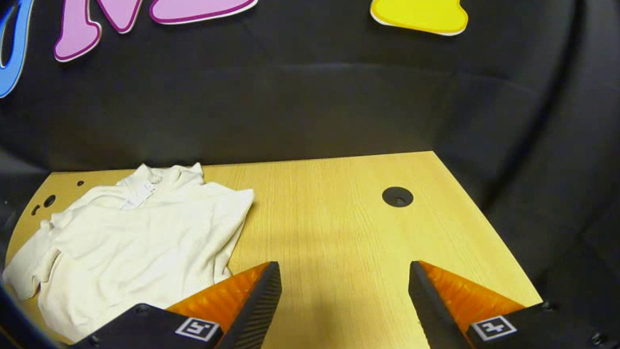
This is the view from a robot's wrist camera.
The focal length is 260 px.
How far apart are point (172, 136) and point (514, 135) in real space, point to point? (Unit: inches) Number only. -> 28.5
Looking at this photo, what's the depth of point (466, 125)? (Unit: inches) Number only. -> 18.4
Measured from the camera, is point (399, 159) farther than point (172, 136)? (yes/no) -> Yes
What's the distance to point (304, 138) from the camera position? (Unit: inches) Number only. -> 18.5
